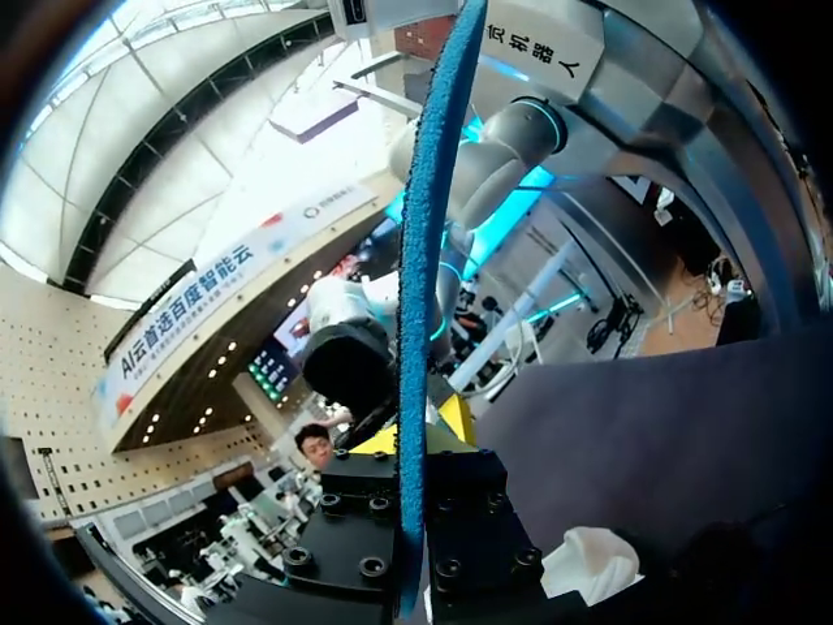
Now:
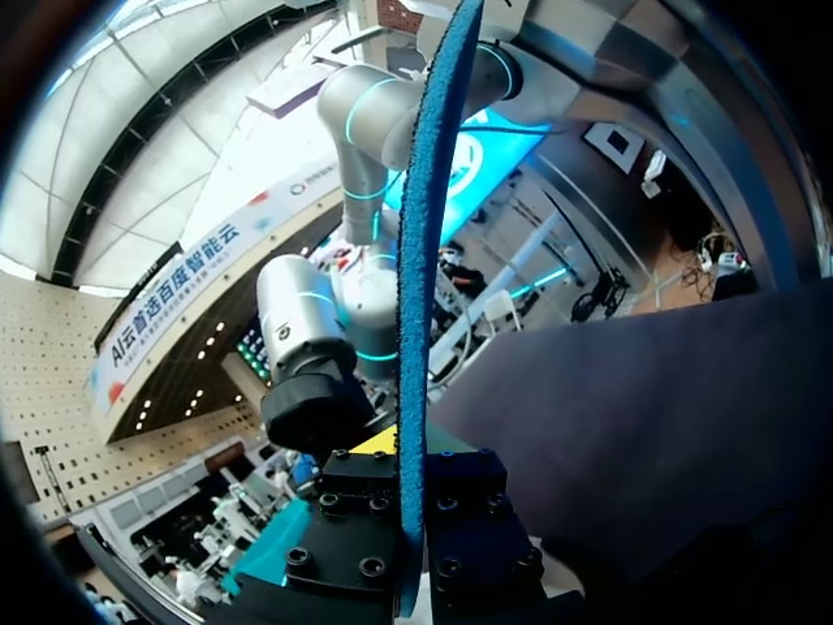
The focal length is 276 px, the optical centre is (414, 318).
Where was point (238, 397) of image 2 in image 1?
[248, 417]
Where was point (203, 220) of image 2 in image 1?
[217, 239]
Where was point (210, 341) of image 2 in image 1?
[221, 360]
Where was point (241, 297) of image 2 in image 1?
[254, 318]
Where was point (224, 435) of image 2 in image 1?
[233, 454]
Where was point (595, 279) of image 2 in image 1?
[609, 305]
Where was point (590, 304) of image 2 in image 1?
[605, 330]
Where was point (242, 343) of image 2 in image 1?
[254, 363]
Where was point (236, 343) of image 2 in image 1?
[247, 363]
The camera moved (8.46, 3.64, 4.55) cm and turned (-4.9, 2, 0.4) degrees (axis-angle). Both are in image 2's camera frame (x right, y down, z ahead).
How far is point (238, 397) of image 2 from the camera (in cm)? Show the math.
Match in image 1: (248, 417)
Lens distortion: too large to triangulate
Estimated depth ~ 667.2 cm
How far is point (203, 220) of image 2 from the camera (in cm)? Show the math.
Match in image 1: (217, 239)
Lens distortion: too large to triangulate
Estimated depth ~ 489.1 cm
